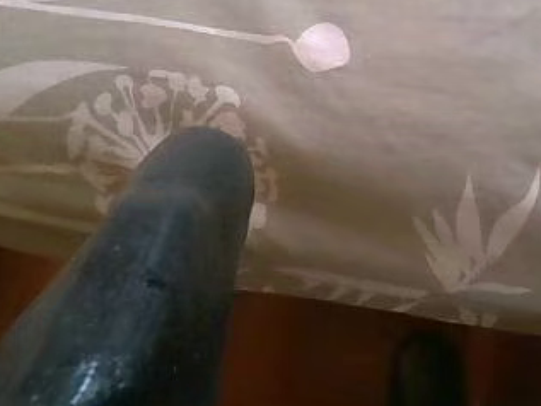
am i right that the spot at (446, 164) is further from camera than the spot at (335, 270)
(Y/N) Answer: N
Is the spot at (439, 256) more distant from the camera than 40 centimeters? (Y/N) Answer: N
Which one is farther, camera-wise: the spot at (376, 91) or the spot at (164, 161)? Answer: The spot at (376, 91) sits farther back.
